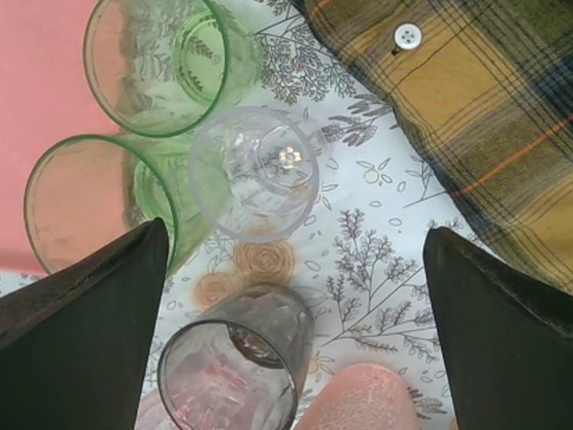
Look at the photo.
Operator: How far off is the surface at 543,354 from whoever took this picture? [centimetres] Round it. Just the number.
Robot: 8
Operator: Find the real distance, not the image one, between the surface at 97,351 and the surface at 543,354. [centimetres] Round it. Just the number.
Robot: 8
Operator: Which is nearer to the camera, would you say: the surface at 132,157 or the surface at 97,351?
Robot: surface at 97,351
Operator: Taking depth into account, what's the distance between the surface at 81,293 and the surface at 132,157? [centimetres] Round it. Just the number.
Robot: 25
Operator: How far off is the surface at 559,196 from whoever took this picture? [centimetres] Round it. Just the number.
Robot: 26
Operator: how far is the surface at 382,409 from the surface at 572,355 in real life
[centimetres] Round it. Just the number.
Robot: 22
